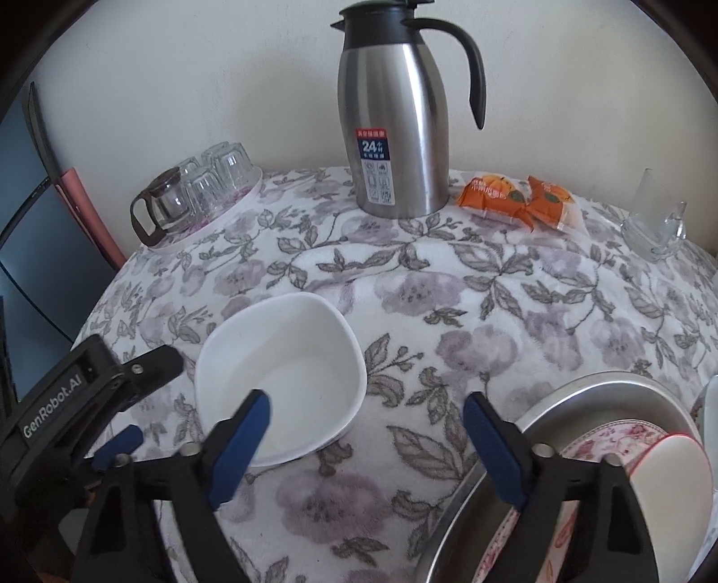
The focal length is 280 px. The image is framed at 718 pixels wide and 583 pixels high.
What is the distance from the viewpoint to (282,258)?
0.30 meters

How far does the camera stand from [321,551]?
0.13 metres

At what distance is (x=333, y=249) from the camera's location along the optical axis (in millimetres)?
289

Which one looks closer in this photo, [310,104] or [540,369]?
[540,369]

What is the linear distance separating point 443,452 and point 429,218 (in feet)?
0.85

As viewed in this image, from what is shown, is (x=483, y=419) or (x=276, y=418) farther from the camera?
(x=276, y=418)

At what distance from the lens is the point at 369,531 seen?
0.462ft

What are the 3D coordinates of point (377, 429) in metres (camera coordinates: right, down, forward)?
(0.009, 0.080, 0.184)

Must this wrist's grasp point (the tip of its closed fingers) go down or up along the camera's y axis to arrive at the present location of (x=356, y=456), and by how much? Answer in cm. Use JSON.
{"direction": "down", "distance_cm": 6.0}

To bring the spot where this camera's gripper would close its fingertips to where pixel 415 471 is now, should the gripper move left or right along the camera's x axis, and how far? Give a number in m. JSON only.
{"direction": "right", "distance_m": 0.033}

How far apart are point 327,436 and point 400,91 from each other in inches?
11.75

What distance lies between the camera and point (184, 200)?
372mm

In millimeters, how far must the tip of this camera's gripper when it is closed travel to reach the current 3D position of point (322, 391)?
86

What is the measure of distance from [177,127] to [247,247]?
1.567 ft

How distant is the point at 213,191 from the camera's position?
37.5 centimetres

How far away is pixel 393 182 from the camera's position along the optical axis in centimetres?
28.2

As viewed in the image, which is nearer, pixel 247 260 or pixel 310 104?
pixel 247 260

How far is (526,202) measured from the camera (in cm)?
26.4

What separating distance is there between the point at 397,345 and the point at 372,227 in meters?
0.16

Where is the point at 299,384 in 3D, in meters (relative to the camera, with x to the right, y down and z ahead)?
(-0.052, 0.054, 0.213)

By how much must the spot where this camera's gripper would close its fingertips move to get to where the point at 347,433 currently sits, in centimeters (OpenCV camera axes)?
(-1.3, 4.7, 5.6)

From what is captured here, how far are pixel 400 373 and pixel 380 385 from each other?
0.059ft

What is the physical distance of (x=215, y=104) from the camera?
15.04 inches

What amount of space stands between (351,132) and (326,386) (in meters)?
0.26

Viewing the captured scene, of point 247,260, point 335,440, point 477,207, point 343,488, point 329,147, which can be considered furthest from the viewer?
point 329,147

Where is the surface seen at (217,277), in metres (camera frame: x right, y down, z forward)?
(-0.186, -0.050, 0.312)

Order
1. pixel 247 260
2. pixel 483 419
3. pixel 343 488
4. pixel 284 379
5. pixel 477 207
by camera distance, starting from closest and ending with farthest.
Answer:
pixel 483 419 → pixel 343 488 → pixel 284 379 → pixel 477 207 → pixel 247 260
